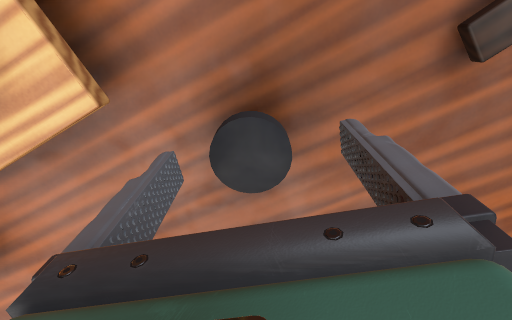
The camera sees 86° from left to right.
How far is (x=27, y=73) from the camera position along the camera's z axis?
0.162 m

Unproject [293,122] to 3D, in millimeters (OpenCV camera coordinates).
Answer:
(30, -30, 215)

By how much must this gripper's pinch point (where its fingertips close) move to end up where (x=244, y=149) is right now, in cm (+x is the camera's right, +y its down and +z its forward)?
(-0.8, -0.2, -0.9)

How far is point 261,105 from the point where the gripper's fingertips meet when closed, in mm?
44

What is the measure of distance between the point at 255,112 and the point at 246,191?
0.055m

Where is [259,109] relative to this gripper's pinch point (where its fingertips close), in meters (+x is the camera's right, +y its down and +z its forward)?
(0.002, -0.034, 0.026)

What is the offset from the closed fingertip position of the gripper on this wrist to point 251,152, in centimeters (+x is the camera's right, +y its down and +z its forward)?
(-0.4, 0.0, -0.9)

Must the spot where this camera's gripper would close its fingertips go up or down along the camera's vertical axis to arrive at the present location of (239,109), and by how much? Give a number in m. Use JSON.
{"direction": "up", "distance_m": 0.034}

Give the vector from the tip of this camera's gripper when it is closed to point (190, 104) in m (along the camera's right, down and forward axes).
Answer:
(-0.052, -0.038, 0.026)

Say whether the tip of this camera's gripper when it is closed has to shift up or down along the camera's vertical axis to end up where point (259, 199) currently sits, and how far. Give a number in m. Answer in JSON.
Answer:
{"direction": "down", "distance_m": 0.041}

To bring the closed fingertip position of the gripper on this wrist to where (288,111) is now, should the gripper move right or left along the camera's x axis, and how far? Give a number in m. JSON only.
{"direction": "right", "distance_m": 0.024}

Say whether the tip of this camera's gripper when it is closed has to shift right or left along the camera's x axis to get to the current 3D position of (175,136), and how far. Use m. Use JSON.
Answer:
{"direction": "left", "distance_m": 0.067}

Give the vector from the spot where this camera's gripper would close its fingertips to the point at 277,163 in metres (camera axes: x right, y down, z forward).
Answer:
(0.013, 0.008, -0.006)

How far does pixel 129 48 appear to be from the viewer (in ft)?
0.643

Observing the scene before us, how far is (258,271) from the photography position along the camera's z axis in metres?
0.061

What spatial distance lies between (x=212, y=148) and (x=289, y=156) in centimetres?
5.1

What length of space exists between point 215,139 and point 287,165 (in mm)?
51

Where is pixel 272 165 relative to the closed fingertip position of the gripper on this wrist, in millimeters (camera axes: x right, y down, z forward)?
(10, 9, -5)

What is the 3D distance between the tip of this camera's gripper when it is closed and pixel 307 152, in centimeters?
5.8

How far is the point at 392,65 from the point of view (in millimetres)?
197
